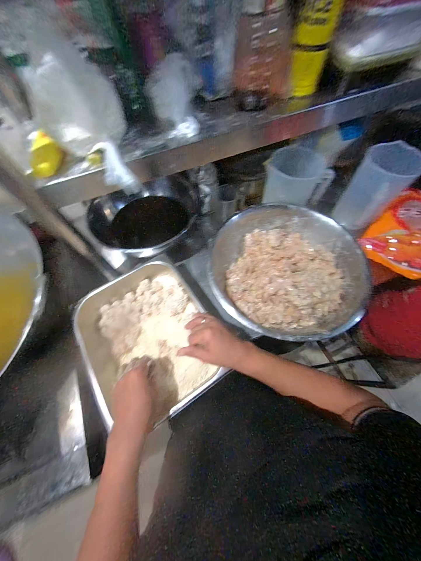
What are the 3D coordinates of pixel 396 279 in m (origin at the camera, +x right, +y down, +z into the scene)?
(0.499, -0.003, 0.530)

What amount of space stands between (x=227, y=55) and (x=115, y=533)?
2.438 ft

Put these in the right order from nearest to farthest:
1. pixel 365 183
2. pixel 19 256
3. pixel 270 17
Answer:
pixel 270 17, pixel 365 183, pixel 19 256

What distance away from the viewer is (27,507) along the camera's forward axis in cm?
40.7

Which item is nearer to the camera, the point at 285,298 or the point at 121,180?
the point at 121,180

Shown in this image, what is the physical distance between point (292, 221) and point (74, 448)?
75.8 centimetres

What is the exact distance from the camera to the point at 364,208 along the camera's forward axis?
54.5cm

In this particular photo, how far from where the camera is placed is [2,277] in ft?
1.922

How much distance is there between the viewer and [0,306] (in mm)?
604

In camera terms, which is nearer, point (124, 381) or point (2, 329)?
point (124, 381)

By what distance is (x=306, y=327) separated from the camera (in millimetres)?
434

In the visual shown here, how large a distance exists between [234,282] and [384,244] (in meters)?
0.424

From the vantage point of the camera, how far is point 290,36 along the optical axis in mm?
337

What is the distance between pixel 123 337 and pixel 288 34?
675 millimetres

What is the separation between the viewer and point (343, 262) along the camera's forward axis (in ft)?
1.603

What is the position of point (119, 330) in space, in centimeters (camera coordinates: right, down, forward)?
(-22.5, 12.5, 48.9)

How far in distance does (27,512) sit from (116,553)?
0.349m

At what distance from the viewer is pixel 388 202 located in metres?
0.520

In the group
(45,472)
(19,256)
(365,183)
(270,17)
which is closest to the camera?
(270,17)

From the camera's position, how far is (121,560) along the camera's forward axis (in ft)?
0.747

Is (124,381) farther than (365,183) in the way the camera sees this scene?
No

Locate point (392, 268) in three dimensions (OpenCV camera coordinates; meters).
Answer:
(0.484, -0.033, 0.524)

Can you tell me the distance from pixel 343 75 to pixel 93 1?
1.427ft
